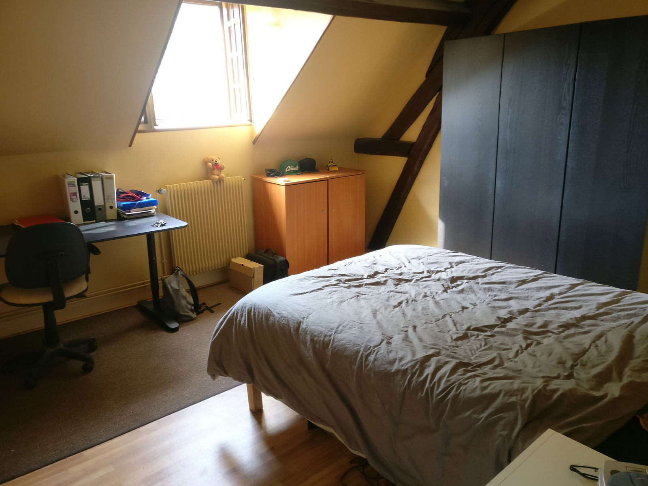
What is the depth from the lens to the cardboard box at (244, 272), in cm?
458.4
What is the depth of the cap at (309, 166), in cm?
501.0
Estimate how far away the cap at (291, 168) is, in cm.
487.9
